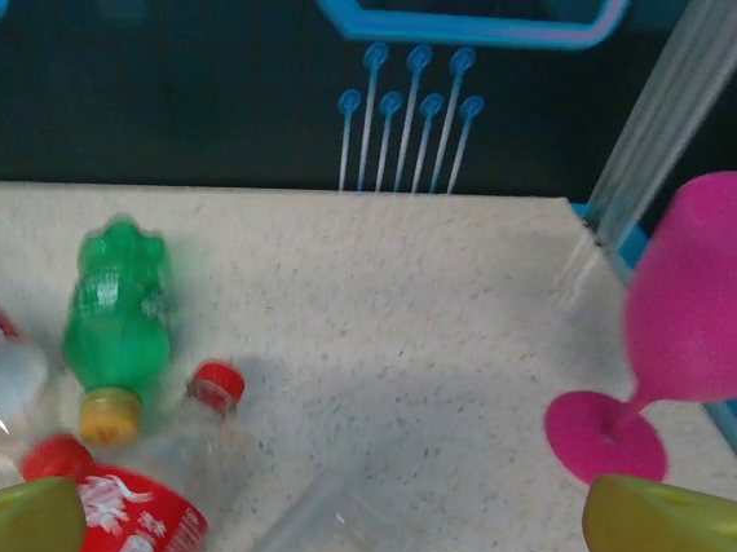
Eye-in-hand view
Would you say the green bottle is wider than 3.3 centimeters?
Yes.
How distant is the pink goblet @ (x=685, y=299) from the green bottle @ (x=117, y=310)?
I get 28.1 centimeters.
